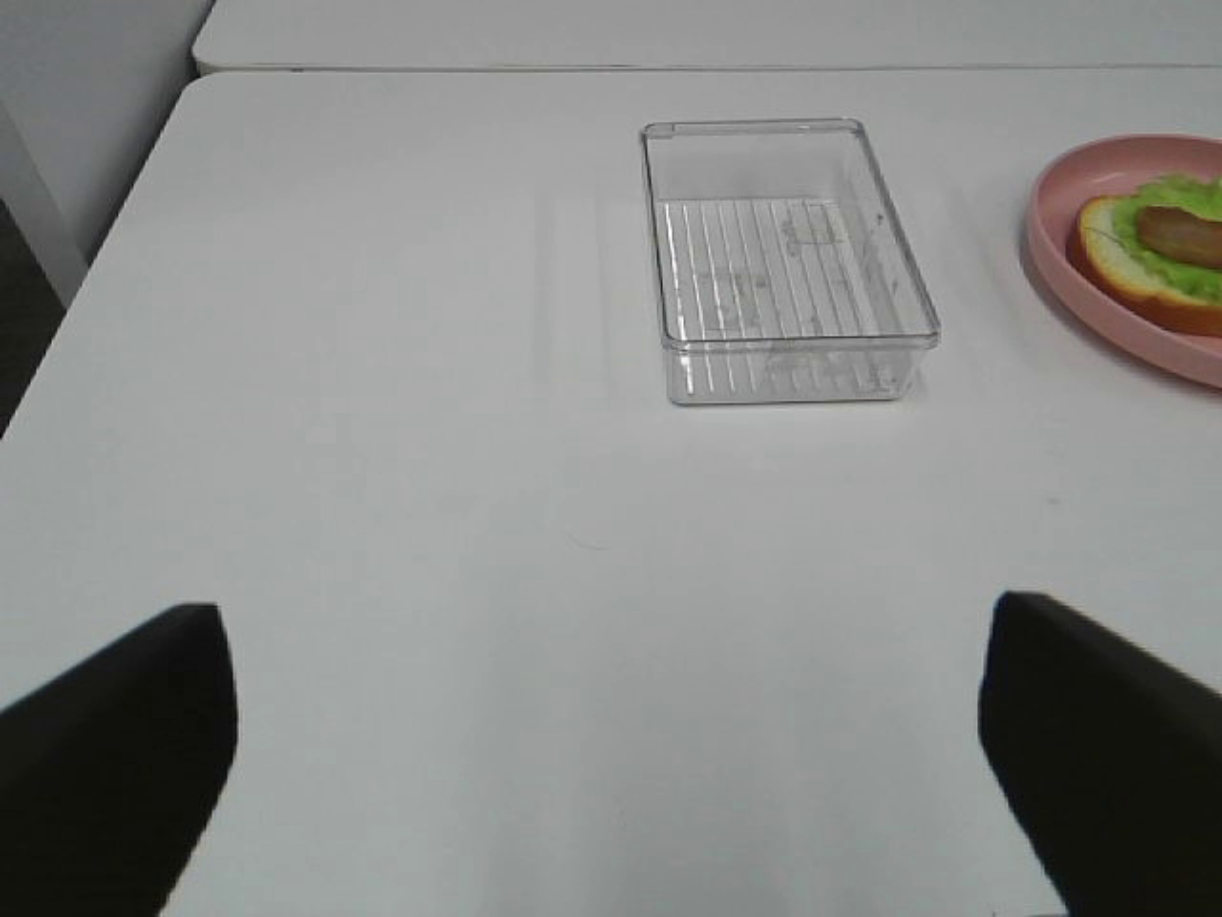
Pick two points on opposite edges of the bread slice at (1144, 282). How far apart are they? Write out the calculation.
True size ~ 9.3 cm
Opposite edges: (1079, 213), (1193, 333)
Size in pixels = sqrt((1193 - 1079)**2 + (333 - 213)**2) = 166 px
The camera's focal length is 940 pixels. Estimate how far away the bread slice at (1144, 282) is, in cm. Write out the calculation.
Distance = focal length * true size / size in pixels = 940 * 9.3 / 166 = 52.7 cm
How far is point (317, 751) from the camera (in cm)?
35.7
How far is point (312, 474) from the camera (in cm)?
44.5
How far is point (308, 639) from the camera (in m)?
0.389
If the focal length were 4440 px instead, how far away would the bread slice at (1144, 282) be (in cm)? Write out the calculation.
Distance = focal length * true size / size in pixels = 4440 * 9.3 / 166 = 248.7 cm
